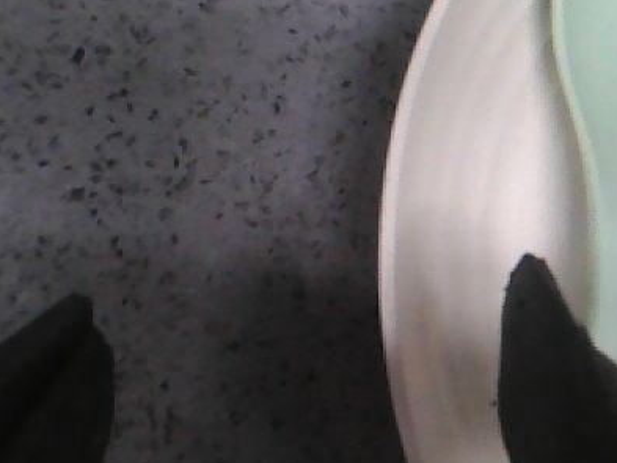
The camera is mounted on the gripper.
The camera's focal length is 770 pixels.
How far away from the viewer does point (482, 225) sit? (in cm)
16.8 centimeters
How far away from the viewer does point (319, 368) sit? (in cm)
16.5 centimeters
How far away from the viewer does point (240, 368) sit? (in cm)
16.2 centimeters
